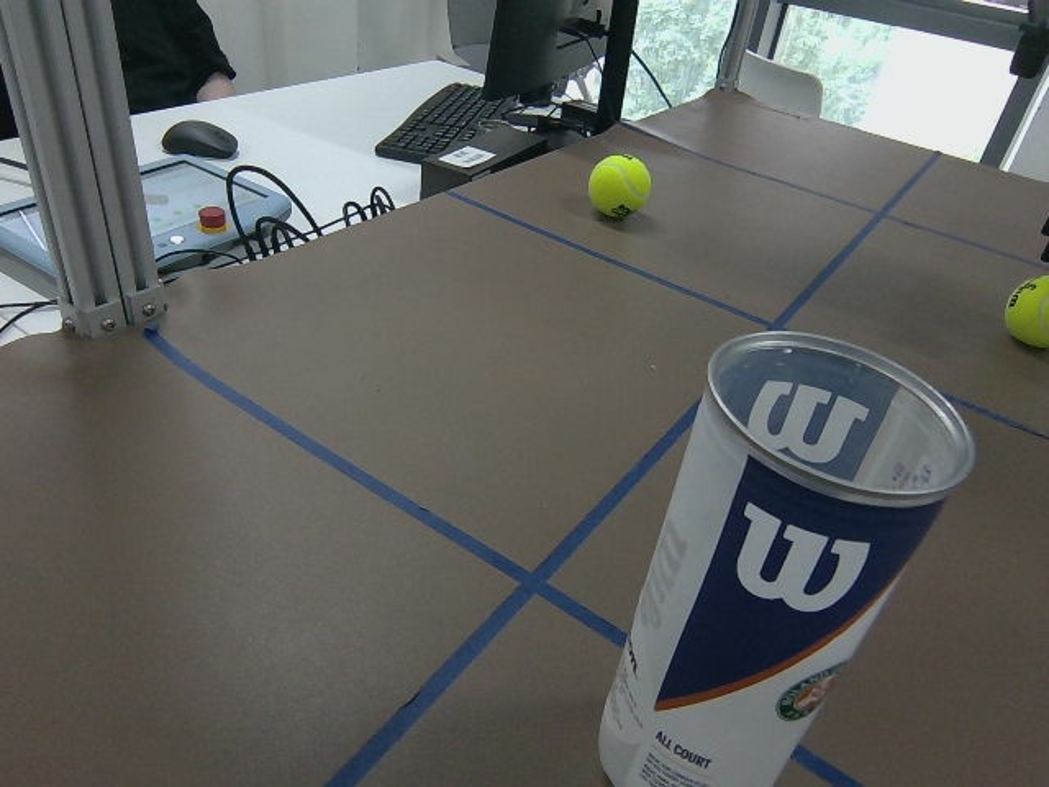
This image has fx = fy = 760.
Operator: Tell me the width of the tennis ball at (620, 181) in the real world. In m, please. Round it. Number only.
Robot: 0.07
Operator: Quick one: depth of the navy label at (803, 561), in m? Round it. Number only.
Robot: 0.21
